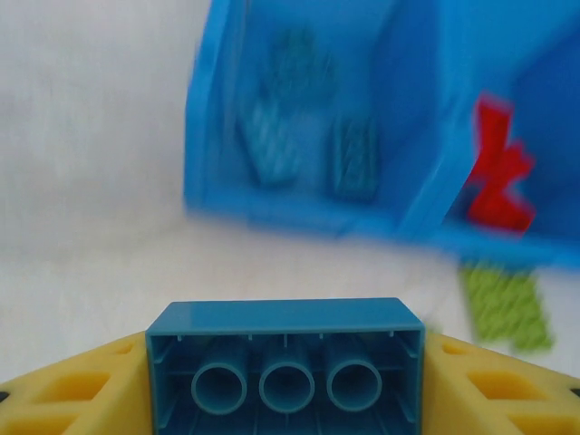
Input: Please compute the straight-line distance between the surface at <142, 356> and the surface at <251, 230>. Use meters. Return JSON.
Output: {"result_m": 0.203}
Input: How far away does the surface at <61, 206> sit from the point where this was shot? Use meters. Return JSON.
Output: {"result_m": 0.262}
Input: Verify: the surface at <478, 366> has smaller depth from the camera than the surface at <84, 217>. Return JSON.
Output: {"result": true}
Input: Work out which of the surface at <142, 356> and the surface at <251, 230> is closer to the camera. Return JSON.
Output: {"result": "surface at <142, 356>"}
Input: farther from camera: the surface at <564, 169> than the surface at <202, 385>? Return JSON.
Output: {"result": true}
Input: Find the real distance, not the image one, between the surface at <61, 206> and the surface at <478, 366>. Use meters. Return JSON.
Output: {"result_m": 0.283}
